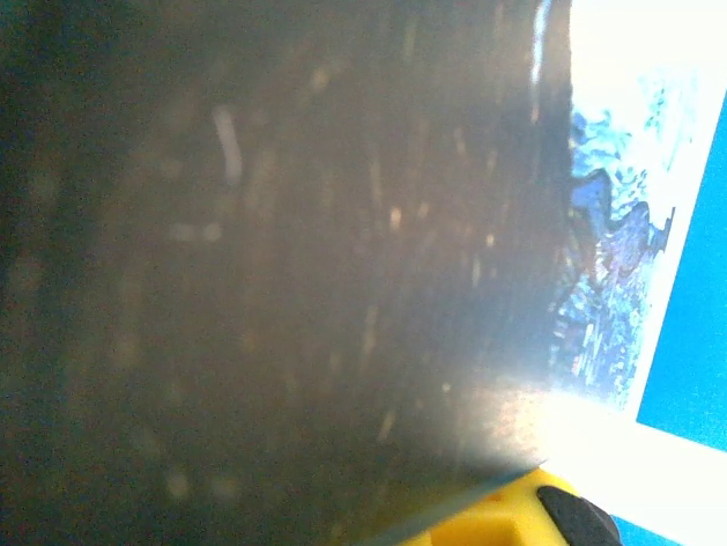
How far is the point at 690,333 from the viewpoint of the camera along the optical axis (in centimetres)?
50.3

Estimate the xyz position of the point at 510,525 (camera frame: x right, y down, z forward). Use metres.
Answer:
(0.018, 0.031, 0.056)

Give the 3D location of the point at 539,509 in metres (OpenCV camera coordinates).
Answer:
(0.023, 0.031, 0.058)

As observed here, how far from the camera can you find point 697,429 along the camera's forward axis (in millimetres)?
508

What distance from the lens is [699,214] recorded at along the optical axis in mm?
485

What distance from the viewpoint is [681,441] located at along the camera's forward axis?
1.705ft

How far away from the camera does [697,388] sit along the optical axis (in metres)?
0.505

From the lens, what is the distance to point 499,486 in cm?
6.4

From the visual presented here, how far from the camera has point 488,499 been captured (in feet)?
0.202

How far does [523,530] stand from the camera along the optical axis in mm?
54

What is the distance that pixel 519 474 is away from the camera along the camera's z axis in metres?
0.066
